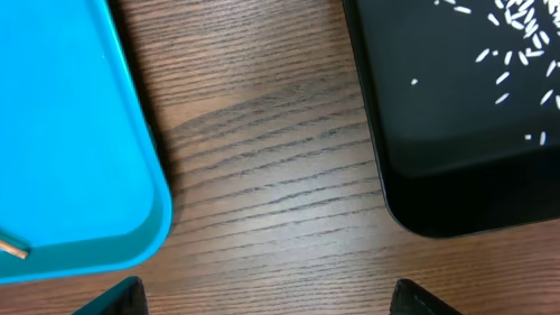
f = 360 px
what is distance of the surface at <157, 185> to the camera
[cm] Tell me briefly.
20.0 cm, roughly.
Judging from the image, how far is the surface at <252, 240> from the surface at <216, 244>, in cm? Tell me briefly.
The distance is about 2.2 cm.
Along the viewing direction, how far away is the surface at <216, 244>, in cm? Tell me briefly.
Around 21.6 cm.
